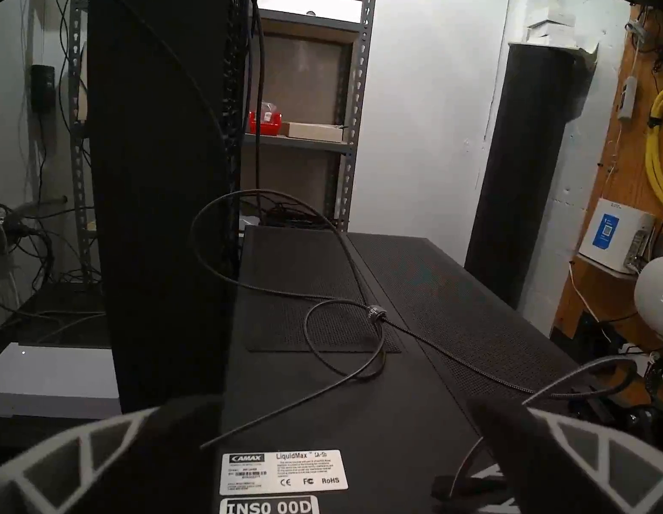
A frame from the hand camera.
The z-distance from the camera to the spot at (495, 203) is 1.68 m.
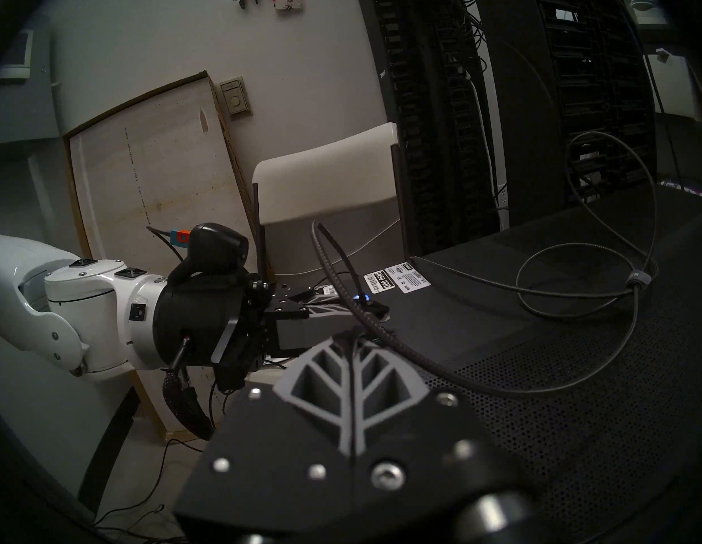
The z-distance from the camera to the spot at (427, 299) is 0.26 m.
